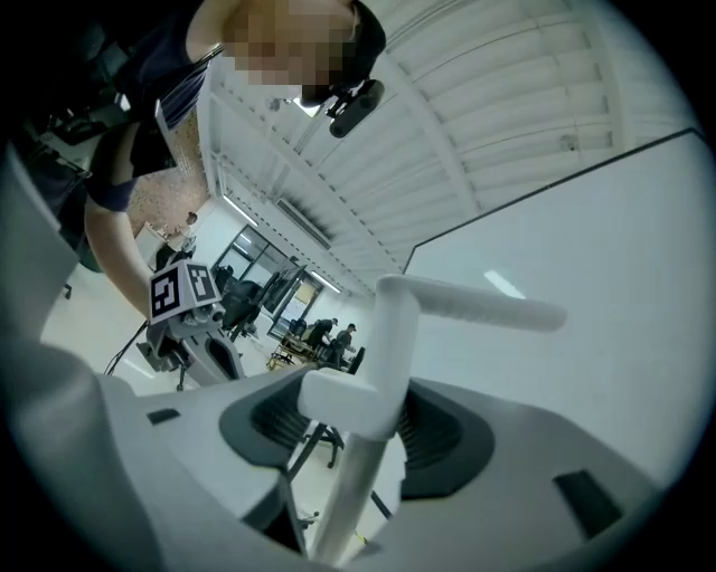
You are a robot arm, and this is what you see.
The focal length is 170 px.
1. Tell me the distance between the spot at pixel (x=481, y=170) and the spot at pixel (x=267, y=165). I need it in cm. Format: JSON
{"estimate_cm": 317.4}
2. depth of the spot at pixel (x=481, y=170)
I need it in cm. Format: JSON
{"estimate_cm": 117.7}
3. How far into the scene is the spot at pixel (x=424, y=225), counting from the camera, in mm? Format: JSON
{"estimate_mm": 2125}
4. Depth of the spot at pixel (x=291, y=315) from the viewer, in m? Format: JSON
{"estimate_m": 4.305}
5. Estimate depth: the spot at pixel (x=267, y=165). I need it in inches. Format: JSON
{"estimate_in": 95.6}
